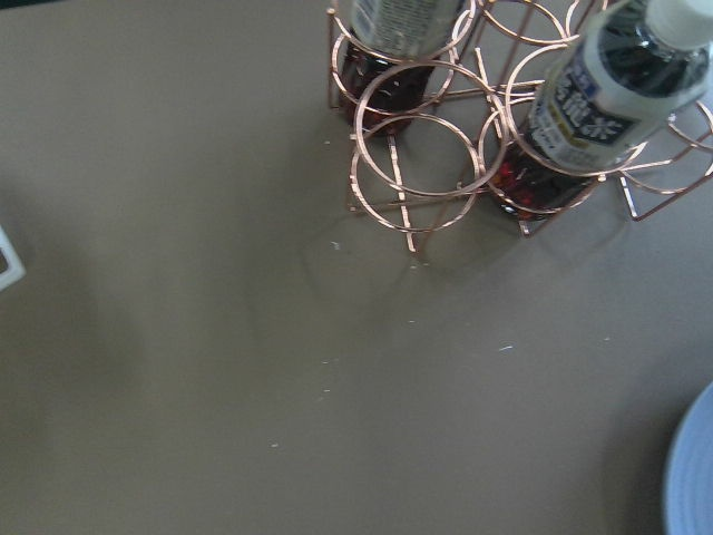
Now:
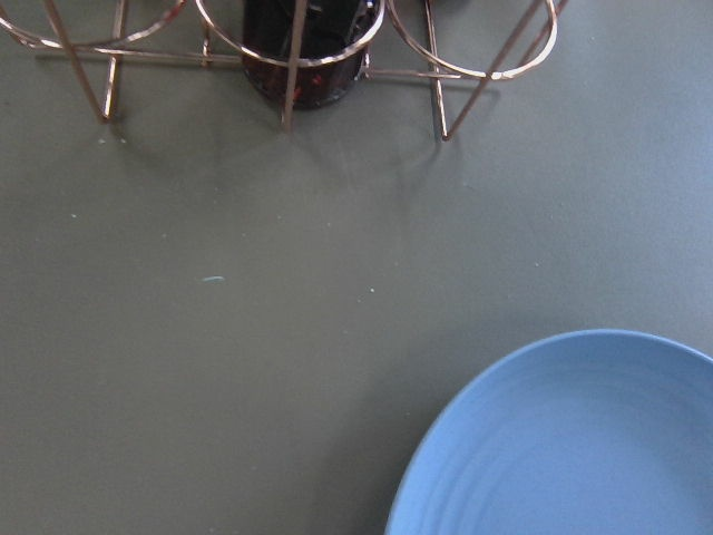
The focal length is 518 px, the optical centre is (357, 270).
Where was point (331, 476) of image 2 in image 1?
[610, 465]
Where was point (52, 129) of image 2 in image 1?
[381, 264]
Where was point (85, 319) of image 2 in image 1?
[438, 387]
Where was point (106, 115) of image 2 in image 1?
[412, 250]
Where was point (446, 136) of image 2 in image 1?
[636, 218]
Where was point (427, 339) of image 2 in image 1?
[650, 366]
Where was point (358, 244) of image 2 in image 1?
[591, 308]
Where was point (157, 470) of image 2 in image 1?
[507, 474]
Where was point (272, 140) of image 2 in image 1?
[517, 244]
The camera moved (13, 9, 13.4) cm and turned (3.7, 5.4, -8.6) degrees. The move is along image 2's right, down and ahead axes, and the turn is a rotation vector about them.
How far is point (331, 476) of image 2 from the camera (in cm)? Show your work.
Match in image 1: (610, 465)
Lens distortion: small
With the camera's turn undone = (610, 465) rotated by (-3.7, -5.4, 8.6) degrees = (525, 528)
Disparity in x = 525 − 331 = 194 px
Pixels from centre = 525 − 357 = 168 px
Depth = (focal length × move right − pixels from centre × move ahead) / disparity = (518 × 13 − 168 × 13.4) / 194 = (6734 − 2251.2) / 194 = 4482.8 / 194 = 23.1 cm
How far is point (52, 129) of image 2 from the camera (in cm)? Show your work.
Match in image 1: (381, 264)
Lens distortion: small
With the camera's turn undone = (381, 264) rotated by (-3.7, -5.4, 8.6) degrees = (330, 297)
Disparity in x = 330 − 52 = 278 px
Pixels from centre = 330 − 357 = -27 px
Depth = (focal length × move right − pixels from centre × move ahead) / disparity = (518 × 13 − (-27) × 13.4) / 278 = (6734 − (-361.8)) / 278 = 7095.8 / 278 = 25.5 cm
